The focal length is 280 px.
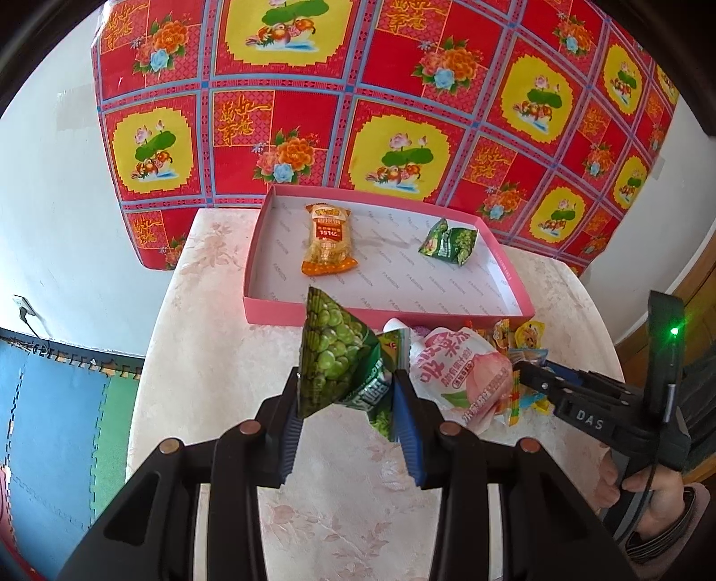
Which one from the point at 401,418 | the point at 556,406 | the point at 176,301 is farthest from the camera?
the point at 176,301

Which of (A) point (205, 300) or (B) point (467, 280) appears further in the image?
(B) point (467, 280)

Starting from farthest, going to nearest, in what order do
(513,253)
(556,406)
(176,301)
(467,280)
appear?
1. (513,253)
2. (467,280)
3. (176,301)
4. (556,406)

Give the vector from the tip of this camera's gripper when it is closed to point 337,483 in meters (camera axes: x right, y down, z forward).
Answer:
(-0.005, 0.080, 0.018)

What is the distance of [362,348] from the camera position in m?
0.109

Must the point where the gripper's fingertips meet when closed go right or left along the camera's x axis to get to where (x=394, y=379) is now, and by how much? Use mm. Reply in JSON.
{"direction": "right", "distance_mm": 19}

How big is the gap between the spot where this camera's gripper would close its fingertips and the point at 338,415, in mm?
64

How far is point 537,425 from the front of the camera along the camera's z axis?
7.65 inches

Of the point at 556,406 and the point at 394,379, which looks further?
the point at 556,406

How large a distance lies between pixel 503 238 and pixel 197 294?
430 millimetres

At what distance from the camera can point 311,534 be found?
0.401 ft

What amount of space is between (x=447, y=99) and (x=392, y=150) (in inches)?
3.54

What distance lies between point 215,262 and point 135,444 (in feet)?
0.587

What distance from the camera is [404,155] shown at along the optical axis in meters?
0.275

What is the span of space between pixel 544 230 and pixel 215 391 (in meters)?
0.506

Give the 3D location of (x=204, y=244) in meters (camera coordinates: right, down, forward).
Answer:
(-0.146, -0.062, 0.251)

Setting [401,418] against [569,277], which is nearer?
[401,418]

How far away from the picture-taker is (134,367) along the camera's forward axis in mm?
641

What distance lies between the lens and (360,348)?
0.109 meters

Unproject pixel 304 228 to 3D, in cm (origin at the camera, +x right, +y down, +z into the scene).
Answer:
(-4.6, -8.4, 29.2)

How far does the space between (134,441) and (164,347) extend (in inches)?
3.09

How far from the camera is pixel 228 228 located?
274 mm

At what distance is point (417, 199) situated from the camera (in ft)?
1.061

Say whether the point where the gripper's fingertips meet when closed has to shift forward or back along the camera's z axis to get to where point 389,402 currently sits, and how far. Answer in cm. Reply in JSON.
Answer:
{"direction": "back", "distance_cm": 2.5}

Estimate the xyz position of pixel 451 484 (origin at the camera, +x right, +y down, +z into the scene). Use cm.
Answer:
(2.5, 4.4, 5.2)

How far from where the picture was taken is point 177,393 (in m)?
0.159

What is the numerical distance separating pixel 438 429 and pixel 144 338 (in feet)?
2.207
